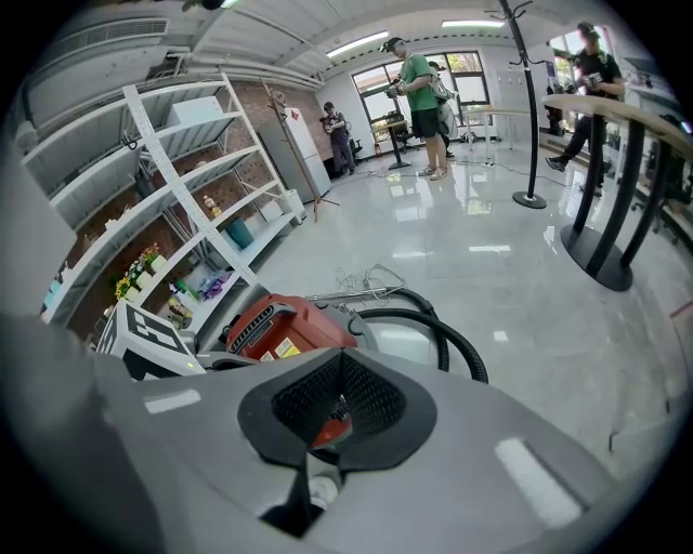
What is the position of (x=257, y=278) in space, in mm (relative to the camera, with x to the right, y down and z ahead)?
(-786, 26, 1347)

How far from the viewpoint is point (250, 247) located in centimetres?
148.2

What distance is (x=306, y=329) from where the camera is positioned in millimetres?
248

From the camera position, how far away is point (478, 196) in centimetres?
106.9

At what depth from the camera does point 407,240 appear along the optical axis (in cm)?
97.5

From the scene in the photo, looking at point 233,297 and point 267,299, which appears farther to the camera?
point 233,297

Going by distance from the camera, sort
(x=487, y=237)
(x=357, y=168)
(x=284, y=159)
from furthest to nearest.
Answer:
(x=357, y=168) → (x=284, y=159) → (x=487, y=237)

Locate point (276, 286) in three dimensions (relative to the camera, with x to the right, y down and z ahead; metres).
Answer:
(-0.508, 0.077, 1.146)

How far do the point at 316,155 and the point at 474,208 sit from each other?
245.3 centimetres

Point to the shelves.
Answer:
(172, 183)

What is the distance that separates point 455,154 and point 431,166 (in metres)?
1.35

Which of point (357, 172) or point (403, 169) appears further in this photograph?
point (357, 172)

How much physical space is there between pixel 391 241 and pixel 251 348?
3.198 feet

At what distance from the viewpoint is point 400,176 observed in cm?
201.3

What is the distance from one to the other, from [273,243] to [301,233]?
397 mm

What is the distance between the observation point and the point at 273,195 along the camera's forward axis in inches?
69.18

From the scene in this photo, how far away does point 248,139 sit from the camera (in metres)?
1.76

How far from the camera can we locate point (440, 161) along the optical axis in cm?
155.3
